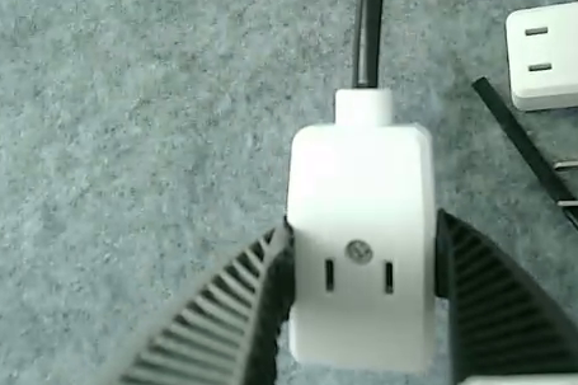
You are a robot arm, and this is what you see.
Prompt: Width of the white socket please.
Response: ~3.0 centimetres

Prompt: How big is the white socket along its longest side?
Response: ~6.0 centimetres

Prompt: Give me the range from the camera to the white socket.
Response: ~12.2 centimetres

